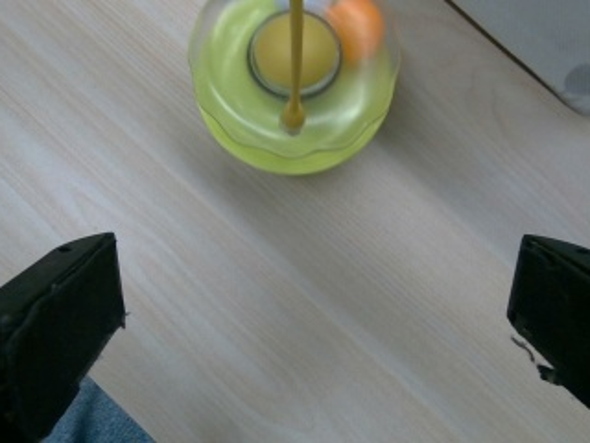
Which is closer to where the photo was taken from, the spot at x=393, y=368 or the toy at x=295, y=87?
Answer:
the toy at x=295, y=87
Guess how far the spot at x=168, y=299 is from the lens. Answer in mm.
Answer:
roughly 206 millimetres
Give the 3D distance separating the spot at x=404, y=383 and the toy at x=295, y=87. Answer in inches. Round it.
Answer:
roughly 6 inches
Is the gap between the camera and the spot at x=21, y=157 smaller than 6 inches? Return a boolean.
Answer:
false
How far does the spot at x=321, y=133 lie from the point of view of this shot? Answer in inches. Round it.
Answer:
roughly 6 inches
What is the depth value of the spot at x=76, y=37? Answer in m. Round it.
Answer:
roughly 0.21 metres
